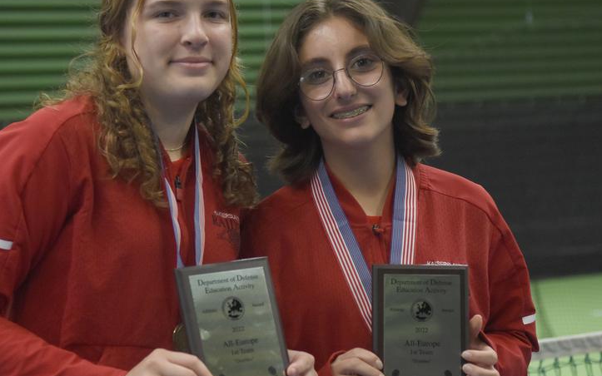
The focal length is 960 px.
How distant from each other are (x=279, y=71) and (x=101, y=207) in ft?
2.12

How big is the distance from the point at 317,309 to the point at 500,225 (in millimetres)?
517

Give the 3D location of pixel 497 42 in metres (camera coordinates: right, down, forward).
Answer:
(2.06, -1.52, 10.08)

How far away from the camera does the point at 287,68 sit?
7.62ft

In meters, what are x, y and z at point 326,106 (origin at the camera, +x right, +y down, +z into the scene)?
(0.06, -0.19, 2.26)

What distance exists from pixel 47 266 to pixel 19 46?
288 inches

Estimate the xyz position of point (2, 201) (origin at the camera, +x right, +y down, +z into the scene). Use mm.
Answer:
(-536, 25, 1741)

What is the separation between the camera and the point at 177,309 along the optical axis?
6.45ft

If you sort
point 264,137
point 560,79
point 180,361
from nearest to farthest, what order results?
1. point 180,361
2. point 264,137
3. point 560,79

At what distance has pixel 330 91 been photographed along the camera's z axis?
2262 millimetres

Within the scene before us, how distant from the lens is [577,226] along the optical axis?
904 cm

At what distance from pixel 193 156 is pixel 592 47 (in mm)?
9073

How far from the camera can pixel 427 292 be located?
2.03 metres

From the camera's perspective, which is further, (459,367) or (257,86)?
(257,86)

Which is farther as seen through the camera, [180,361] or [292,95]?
[292,95]

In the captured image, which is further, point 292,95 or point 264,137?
point 264,137

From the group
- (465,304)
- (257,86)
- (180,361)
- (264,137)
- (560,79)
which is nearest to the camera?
(180,361)

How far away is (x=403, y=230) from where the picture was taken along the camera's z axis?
2240mm

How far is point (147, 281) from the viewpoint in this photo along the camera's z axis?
1.91 m

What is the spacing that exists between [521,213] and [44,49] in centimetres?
465

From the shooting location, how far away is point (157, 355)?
5.61 feet

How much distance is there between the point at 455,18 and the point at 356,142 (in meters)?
8.67

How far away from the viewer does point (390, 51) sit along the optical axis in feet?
7.54
